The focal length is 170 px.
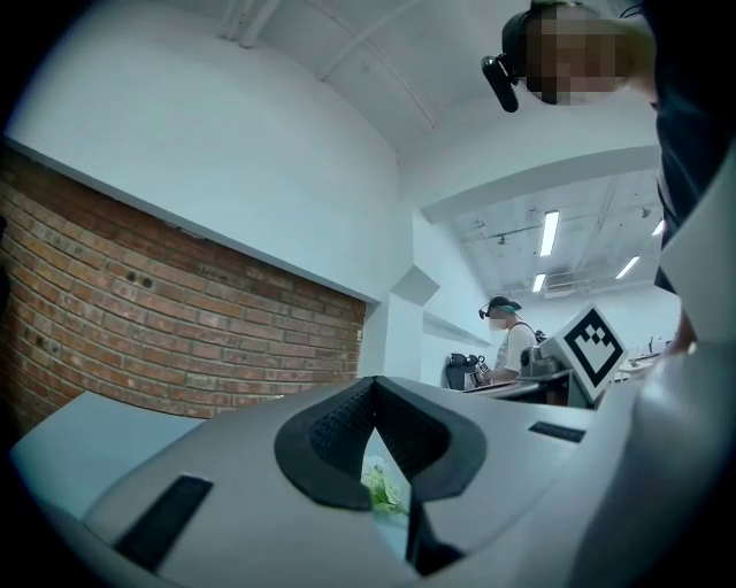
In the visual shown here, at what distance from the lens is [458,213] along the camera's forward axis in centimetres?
119.7

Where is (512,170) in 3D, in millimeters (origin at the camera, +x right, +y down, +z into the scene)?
(892, -761, 782)

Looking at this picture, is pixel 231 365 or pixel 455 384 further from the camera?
pixel 455 384

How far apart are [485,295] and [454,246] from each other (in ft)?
8.587

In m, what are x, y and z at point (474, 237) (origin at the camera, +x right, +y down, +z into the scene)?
(1.816, -0.944, 2.722)

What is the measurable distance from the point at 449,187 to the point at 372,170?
0.599 metres

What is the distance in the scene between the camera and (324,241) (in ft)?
2.618

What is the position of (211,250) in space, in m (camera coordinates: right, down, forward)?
(-0.632, -0.158, 0.537)

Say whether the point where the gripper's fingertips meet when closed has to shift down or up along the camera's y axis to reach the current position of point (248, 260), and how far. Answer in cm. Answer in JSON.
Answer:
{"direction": "up", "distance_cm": 18.5}

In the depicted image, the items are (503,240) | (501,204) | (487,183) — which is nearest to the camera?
(487,183)

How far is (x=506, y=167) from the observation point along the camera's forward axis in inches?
31.97

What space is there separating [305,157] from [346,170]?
303 mm

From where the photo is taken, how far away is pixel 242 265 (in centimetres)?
62.8

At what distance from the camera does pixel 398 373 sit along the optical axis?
959mm

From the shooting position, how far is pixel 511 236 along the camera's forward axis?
98.96 inches

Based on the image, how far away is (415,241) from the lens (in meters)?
1.033

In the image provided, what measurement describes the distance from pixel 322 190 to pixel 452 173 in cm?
97.2

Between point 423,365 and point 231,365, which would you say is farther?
point 423,365

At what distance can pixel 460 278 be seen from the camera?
2472 millimetres

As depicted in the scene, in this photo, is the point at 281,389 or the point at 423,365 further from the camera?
the point at 423,365

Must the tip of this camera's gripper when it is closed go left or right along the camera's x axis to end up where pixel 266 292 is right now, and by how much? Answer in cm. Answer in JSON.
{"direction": "left", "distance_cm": 46.5}

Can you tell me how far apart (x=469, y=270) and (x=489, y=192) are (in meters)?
2.468

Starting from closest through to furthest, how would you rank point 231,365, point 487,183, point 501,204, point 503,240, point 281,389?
point 231,365, point 281,389, point 487,183, point 501,204, point 503,240

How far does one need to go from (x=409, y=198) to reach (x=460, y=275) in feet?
5.526

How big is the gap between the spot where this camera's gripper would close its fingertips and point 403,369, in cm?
100.4

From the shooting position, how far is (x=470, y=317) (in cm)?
257.9

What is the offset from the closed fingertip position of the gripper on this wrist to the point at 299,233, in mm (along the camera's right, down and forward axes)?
(-316, -301, 592)
